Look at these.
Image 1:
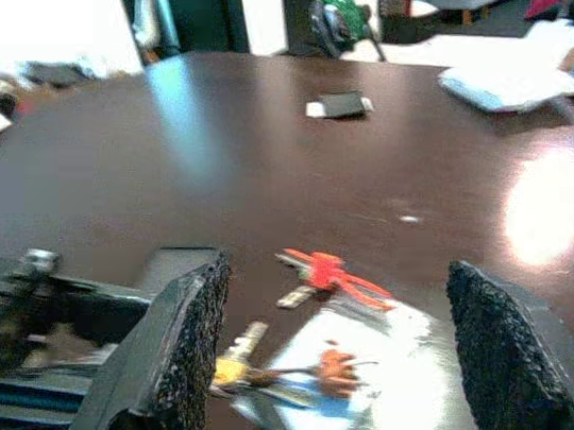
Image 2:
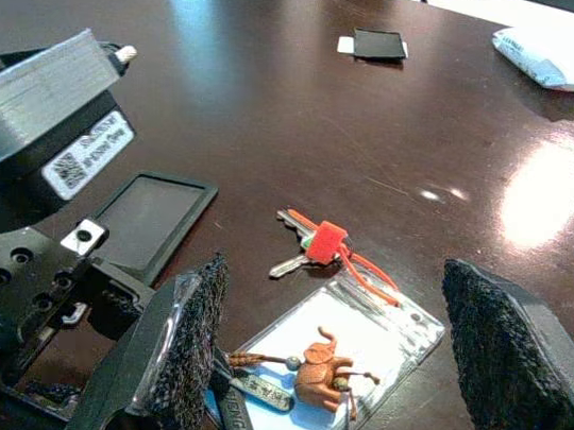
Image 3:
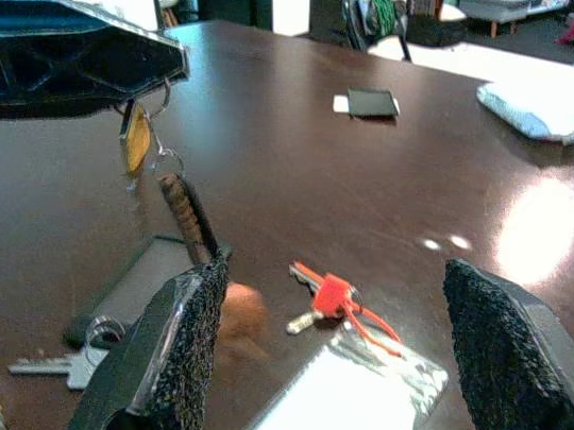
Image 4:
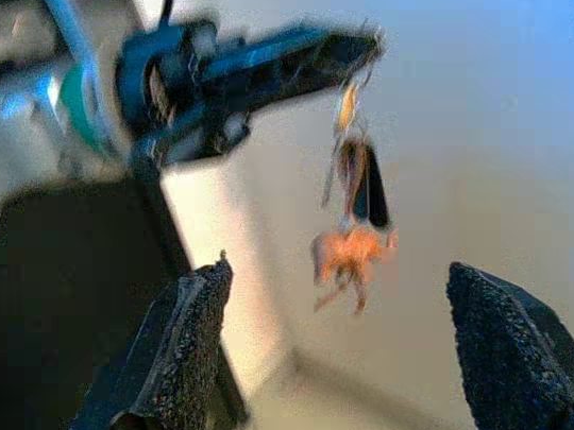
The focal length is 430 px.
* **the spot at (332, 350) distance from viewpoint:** 83.5 cm
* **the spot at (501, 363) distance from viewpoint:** 8.2 cm
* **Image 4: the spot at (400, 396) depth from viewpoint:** 76.9 cm
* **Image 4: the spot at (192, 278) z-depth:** 9.7 cm
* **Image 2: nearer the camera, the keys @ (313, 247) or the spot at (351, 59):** the keys @ (313, 247)
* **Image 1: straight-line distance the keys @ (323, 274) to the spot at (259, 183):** 17.5 cm
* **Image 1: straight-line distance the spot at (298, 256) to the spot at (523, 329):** 25.7 cm
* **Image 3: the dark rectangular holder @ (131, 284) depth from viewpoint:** 28.2 cm
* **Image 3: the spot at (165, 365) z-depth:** 7.2 cm
